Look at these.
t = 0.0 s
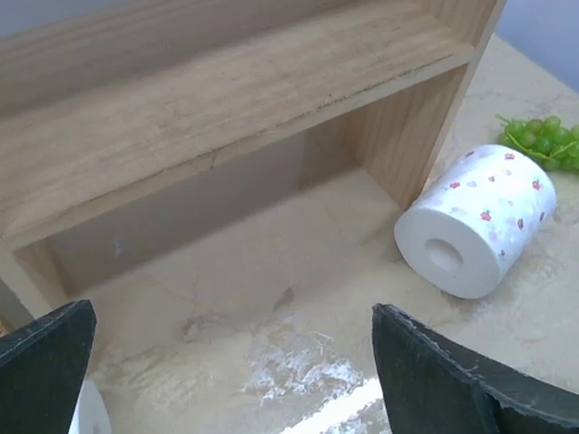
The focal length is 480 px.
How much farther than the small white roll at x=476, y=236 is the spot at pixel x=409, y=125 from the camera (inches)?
2.9 in
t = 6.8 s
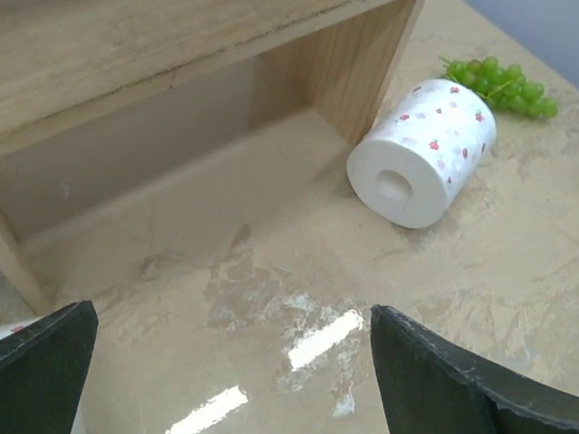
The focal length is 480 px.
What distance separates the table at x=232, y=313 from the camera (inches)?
17.4 in
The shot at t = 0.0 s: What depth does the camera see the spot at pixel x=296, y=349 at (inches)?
17.9 in
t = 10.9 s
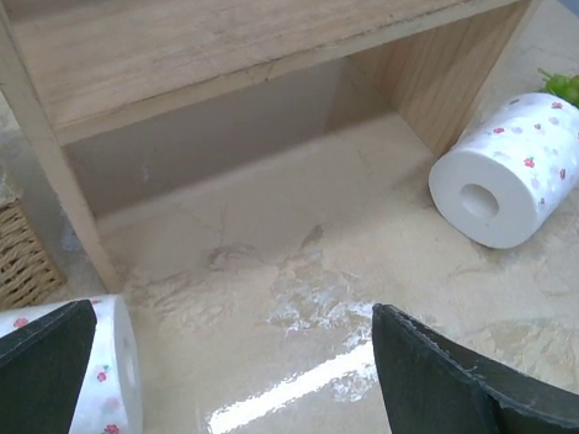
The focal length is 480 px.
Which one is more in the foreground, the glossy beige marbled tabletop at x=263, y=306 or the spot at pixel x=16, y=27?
the spot at pixel x=16, y=27
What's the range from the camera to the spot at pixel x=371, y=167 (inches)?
21.4 in
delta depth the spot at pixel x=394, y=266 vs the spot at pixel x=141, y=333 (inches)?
2.6 in
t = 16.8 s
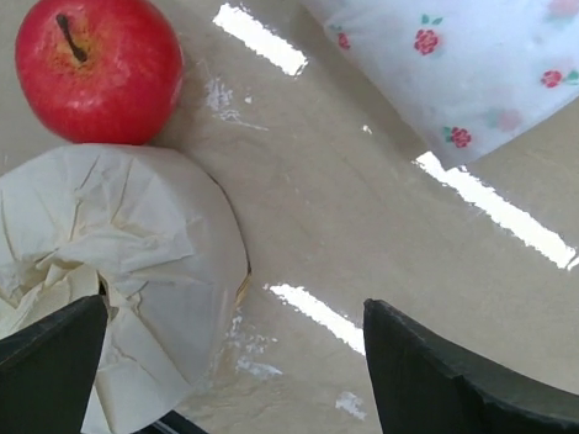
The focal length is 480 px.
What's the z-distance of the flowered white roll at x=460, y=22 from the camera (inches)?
6.9 in
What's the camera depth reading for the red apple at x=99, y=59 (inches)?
8.2 in
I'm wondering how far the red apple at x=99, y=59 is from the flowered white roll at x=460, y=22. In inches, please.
5.8 in
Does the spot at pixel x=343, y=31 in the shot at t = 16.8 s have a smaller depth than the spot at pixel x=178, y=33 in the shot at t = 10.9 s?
yep
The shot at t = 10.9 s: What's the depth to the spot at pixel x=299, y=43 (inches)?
12.3 in
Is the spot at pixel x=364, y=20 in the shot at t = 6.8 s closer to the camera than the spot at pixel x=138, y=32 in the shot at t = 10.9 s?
nope
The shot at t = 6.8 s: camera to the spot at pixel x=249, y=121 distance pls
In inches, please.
22.8 in
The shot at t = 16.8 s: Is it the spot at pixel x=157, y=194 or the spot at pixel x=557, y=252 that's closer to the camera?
the spot at pixel x=157, y=194
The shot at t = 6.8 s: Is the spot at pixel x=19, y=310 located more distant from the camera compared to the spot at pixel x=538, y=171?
nope
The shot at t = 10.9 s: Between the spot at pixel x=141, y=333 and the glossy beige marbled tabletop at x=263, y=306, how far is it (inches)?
4.4 in
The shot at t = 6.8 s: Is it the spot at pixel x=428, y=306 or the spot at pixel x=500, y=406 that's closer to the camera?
the spot at pixel x=500, y=406
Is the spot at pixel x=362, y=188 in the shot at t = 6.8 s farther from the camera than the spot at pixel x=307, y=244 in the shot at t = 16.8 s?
yep
